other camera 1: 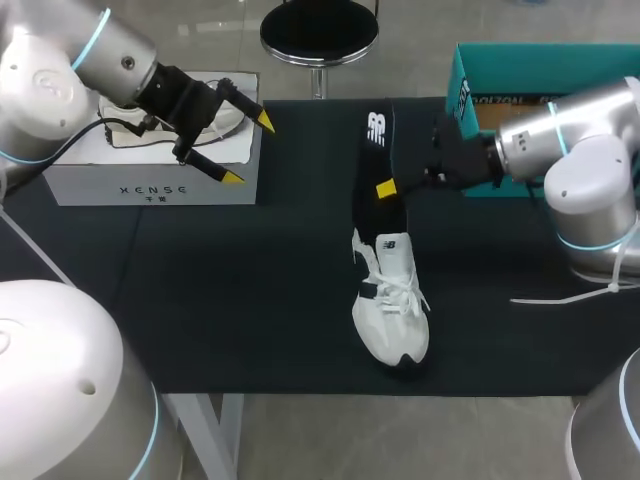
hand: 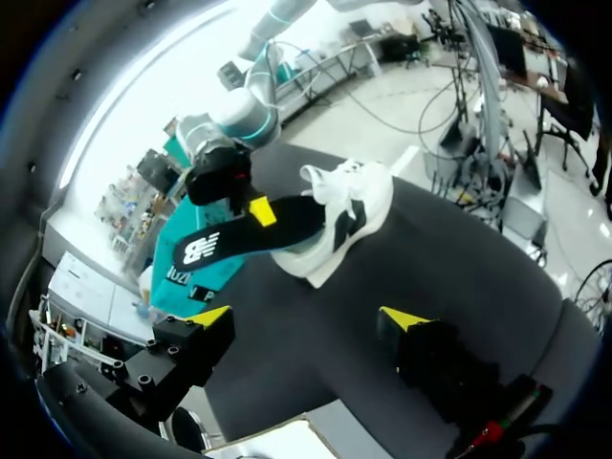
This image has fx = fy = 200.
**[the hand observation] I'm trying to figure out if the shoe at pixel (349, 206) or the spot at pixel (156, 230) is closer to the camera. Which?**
shoe at pixel (349, 206)

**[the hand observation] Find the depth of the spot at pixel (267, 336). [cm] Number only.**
36.9

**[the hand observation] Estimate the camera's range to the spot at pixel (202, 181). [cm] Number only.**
27.6

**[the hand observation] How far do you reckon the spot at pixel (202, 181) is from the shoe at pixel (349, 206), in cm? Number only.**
24.6

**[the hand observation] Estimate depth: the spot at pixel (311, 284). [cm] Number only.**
38.3

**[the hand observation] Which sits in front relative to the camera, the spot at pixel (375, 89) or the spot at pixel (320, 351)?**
spot at pixel (320, 351)

